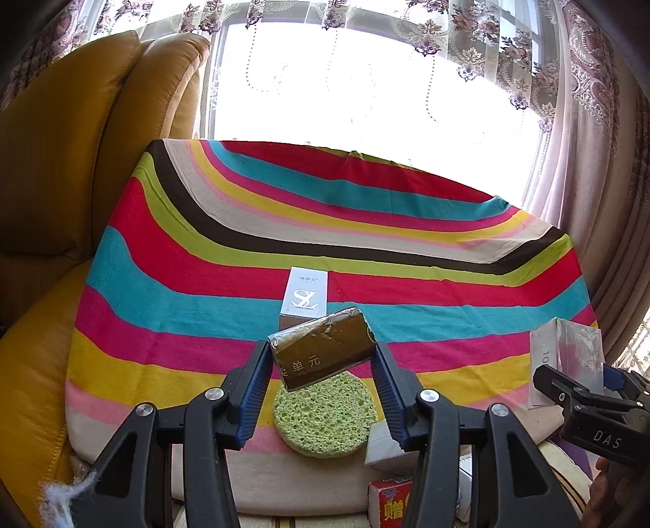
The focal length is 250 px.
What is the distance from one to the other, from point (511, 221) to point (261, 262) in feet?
2.123

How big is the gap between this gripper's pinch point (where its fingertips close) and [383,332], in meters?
0.151

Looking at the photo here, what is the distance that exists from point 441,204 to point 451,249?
0.507 ft

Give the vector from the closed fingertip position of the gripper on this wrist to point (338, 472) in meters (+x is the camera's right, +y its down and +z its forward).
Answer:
(0.013, 0.099, 0.008)

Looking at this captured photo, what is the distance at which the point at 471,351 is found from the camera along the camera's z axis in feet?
0.828

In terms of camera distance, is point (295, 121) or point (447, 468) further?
point (295, 121)

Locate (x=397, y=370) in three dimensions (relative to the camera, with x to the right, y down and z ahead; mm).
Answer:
(30, 35, 91)

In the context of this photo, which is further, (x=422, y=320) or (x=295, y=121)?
(x=295, y=121)

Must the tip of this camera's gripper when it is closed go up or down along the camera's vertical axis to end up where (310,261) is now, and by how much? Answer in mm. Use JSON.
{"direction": "up", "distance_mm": 63}

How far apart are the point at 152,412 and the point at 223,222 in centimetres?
35.9

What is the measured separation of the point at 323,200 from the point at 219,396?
522 millimetres

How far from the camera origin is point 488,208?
586mm

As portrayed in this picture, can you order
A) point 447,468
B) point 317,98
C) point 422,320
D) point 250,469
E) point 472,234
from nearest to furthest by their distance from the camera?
1. point 447,468
2. point 250,469
3. point 422,320
4. point 317,98
5. point 472,234

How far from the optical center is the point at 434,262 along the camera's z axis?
43.3 cm

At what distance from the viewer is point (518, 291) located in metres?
0.402

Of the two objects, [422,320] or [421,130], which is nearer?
[422,320]

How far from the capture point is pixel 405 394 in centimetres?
7.7

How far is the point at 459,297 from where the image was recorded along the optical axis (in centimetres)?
34.7

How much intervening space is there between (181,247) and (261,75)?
1.584ft

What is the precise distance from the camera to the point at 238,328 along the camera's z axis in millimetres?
237

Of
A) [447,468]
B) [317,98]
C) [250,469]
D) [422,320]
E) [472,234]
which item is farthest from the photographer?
[472,234]

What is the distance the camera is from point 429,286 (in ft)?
1.174

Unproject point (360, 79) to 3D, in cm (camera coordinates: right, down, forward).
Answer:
(10.1, -50.5, 47.2)

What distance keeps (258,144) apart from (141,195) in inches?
14.16

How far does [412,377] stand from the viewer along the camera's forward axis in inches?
3.41

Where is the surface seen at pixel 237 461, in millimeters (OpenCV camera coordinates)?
(-58, 125, 133)

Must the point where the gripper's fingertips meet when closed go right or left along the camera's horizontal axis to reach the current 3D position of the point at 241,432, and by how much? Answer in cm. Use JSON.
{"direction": "left", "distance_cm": 2.5}
